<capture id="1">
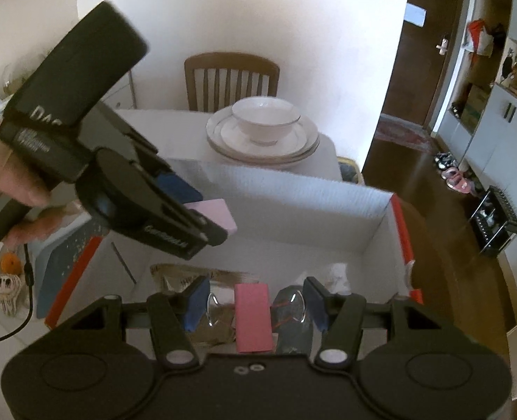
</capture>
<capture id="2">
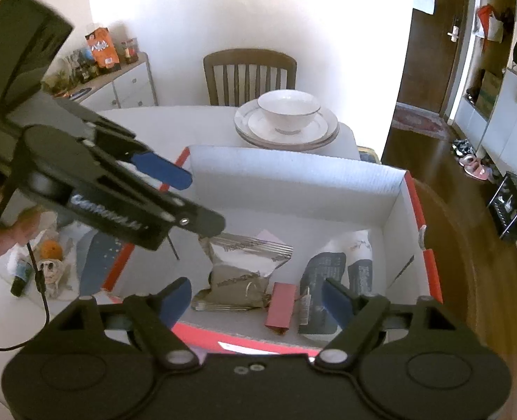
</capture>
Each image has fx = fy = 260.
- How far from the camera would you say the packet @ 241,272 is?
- 0.250 metres
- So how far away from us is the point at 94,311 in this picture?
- 0.065 metres
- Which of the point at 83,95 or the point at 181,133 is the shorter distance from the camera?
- the point at 181,133
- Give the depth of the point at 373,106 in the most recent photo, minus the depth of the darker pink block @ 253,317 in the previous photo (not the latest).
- 0.961 metres
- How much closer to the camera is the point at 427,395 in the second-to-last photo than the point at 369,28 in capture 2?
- 0.810 metres
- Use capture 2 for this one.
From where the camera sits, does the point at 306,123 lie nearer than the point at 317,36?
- yes
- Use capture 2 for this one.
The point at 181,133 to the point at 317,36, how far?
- 0.833 metres
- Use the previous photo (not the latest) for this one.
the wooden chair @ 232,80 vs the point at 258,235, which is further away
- the wooden chair @ 232,80
